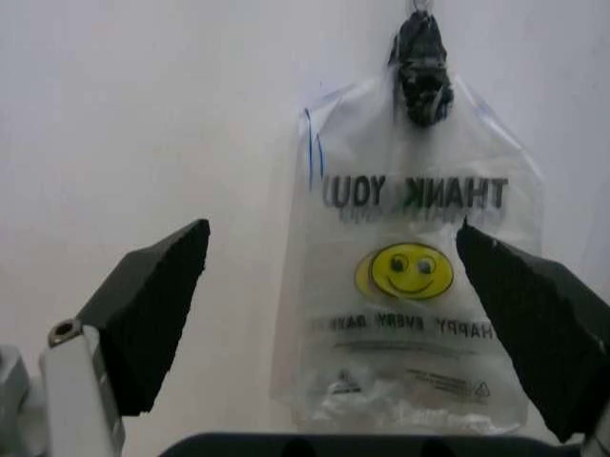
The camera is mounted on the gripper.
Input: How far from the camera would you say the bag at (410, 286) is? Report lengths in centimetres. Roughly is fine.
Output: 43 centimetres
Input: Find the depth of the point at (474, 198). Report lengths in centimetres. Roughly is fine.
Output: 41 centimetres
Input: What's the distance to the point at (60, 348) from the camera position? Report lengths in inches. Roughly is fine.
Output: 3 inches
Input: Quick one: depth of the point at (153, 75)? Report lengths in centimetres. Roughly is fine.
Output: 35 centimetres
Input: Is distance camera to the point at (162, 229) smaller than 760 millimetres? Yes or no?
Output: Yes
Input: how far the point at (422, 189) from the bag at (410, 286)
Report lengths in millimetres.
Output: 101 millimetres
